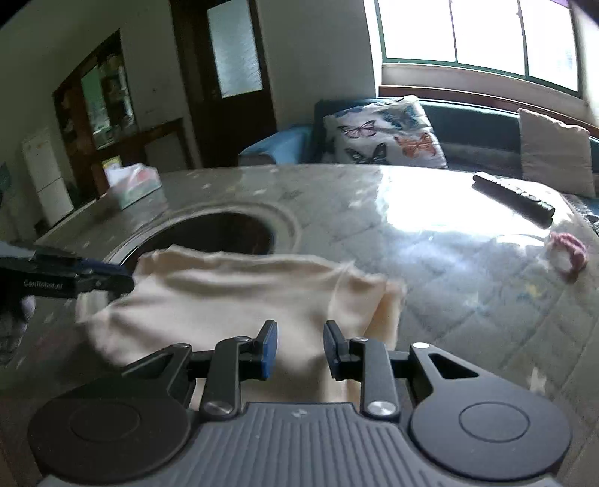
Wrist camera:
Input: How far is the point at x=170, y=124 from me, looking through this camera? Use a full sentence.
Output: From the viewpoint of this photo, the point at x=170, y=124 is 218.5 centimeters away.
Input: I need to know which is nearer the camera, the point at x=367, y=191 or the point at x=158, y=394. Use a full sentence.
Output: When the point at x=367, y=191 and the point at x=158, y=394 are compared by distance to the camera, the closer is the point at x=158, y=394.
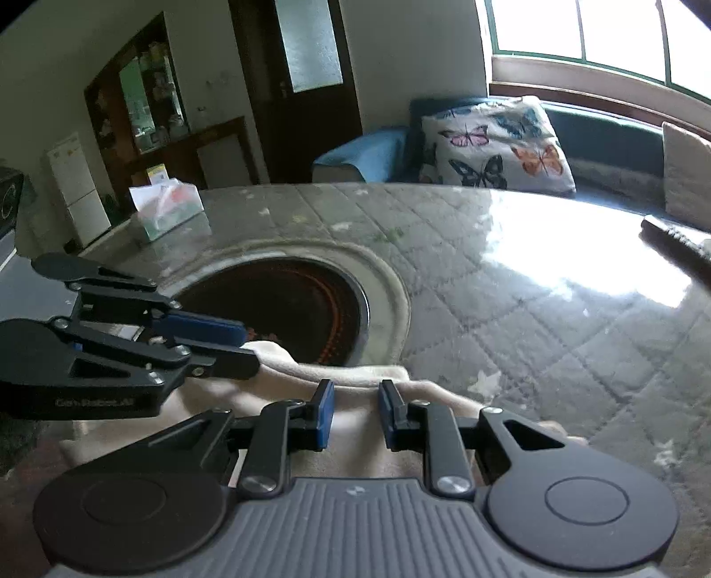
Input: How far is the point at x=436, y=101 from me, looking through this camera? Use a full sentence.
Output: From the viewpoint of this photo, the point at x=436, y=101 is 145.6 centimeters away.
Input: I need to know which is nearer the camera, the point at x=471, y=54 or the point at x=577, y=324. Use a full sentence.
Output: When the point at x=471, y=54 and the point at x=577, y=324 are compared by distance to the camera, the closer is the point at x=577, y=324.
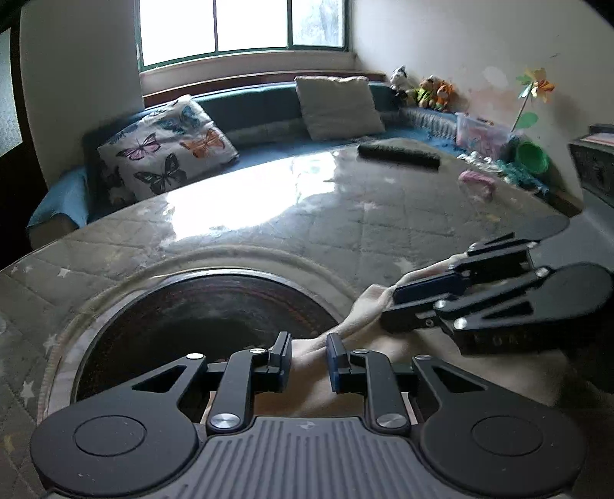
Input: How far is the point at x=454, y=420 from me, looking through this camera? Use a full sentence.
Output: From the viewpoint of this photo, the point at x=454, y=420 is 5.6 centimeters away.
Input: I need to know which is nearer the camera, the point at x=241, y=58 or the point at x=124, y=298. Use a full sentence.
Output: When the point at x=241, y=58 and the point at x=124, y=298 are compared by distance to the camera, the closer is the point at x=124, y=298.
